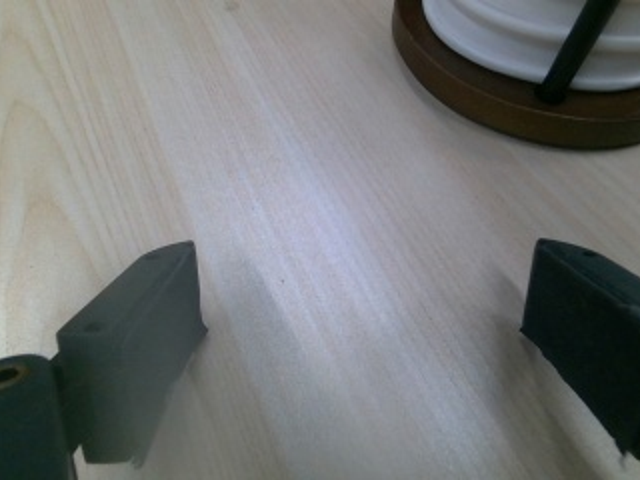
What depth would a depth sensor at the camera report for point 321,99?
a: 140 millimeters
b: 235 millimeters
a
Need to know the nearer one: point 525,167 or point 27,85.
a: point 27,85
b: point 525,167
b
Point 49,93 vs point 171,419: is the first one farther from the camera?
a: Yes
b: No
a
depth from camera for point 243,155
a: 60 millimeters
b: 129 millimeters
b
